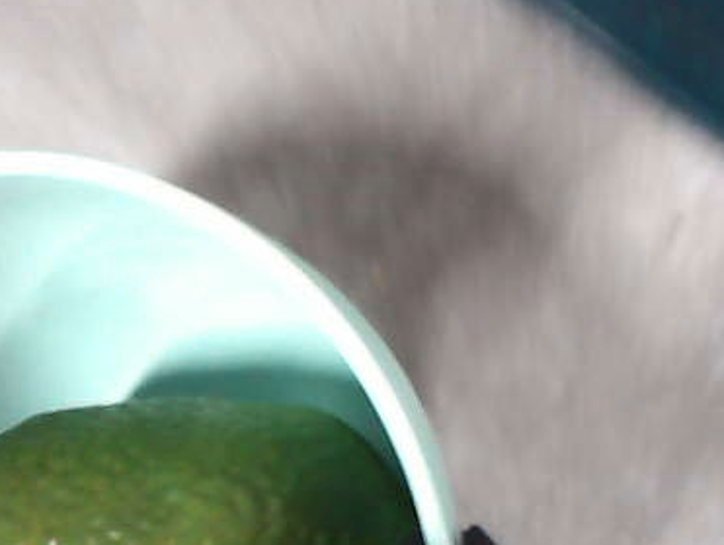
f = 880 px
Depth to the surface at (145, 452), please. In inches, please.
5.1 inches
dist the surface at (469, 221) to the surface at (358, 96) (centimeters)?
3.2 centimeters
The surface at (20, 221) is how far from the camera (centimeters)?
14.3 centimeters
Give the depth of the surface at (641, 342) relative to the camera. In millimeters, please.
160 millimeters
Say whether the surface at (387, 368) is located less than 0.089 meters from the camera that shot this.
no
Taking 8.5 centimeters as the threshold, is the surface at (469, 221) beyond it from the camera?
yes
